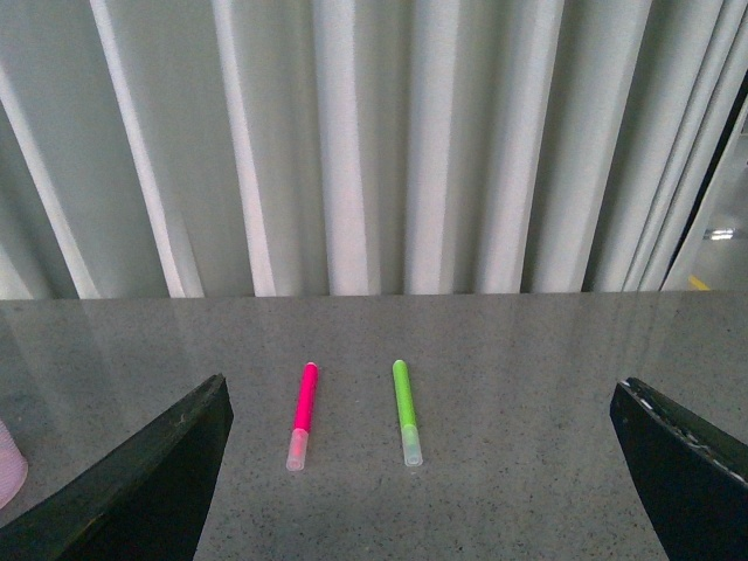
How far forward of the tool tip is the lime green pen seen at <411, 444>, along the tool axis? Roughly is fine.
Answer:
22 cm
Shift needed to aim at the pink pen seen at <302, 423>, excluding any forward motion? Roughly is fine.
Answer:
8 cm to the left and 26 cm down
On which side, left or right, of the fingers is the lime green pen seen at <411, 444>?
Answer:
Right
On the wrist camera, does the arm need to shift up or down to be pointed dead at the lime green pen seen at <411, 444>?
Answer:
Down
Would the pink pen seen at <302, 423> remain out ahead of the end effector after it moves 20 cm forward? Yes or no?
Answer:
Yes
